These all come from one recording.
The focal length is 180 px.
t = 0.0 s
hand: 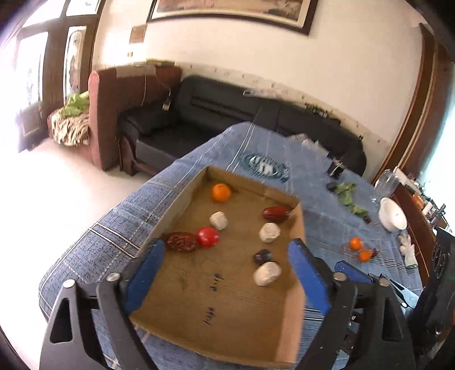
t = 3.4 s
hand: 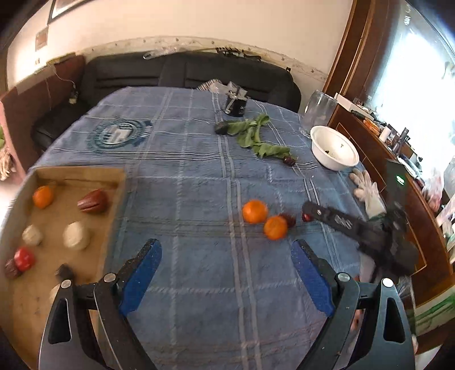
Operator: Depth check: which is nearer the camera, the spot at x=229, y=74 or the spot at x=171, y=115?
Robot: The spot at x=171, y=115.
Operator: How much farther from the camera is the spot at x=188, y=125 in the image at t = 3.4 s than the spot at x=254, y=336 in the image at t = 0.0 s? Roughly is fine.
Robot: 218 mm.
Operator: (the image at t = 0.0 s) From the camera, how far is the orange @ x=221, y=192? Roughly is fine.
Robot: 310 mm.
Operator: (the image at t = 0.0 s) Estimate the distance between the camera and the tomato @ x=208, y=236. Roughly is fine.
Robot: 230 mm.
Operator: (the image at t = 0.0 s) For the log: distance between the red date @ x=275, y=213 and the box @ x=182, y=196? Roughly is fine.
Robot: 167 mm.
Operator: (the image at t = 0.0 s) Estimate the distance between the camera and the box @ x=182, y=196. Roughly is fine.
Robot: 270 mm.
